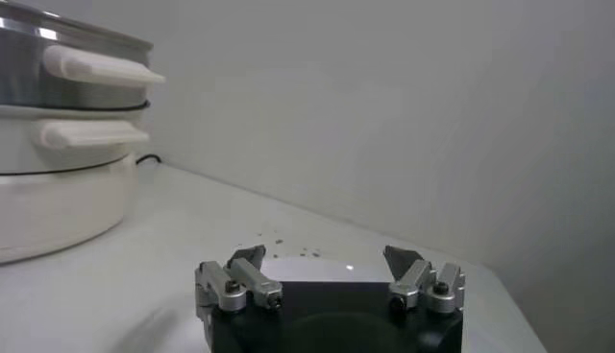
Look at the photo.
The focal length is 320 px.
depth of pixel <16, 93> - 24 cm.
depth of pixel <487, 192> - 51 cm.
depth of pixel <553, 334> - 53 cm.
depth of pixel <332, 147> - 56 cm.
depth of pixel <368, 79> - 52 cm.
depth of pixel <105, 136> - 28 cm.
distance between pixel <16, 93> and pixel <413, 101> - 48 cm.
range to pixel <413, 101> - 51 cm.
